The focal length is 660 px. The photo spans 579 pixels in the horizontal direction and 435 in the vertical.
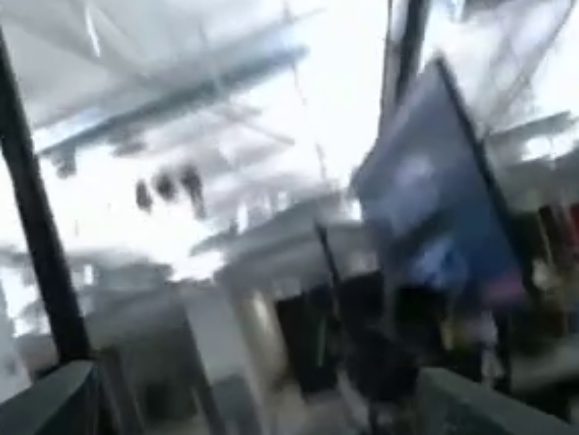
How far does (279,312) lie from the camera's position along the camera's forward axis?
173.64 inches

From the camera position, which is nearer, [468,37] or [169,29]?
[169,29]

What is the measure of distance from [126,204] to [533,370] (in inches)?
140.12

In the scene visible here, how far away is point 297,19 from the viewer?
3563 millimetres

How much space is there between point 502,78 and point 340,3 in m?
1.338

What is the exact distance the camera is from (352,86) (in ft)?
13.802

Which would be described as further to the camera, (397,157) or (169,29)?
(169,29)

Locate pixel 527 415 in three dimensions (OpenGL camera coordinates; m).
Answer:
(0.030, -0.026, -0.088)

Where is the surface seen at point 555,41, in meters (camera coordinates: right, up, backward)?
(1.541, 1.020, -4.233)

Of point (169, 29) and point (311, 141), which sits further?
point (311, 141)

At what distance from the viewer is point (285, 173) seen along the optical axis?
4644mm

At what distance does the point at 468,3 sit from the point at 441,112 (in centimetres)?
289.5

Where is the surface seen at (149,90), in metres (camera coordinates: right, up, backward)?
(-0.783, 0.698, -3.648)

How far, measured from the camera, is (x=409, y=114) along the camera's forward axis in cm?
120.8

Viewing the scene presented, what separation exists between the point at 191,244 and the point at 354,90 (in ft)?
4.715

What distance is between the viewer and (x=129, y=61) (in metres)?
3.401

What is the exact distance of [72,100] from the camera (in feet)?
11.445

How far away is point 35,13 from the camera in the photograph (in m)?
2.879

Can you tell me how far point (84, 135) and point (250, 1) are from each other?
1.180 m

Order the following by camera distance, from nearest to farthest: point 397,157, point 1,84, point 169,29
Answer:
point 1,84 < point 397,157 < point 169,29

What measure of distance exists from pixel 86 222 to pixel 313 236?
1.549 metres

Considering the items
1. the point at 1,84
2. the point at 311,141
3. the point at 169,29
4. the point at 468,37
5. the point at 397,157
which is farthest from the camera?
the point at 311,141

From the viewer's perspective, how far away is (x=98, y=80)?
343.6cm
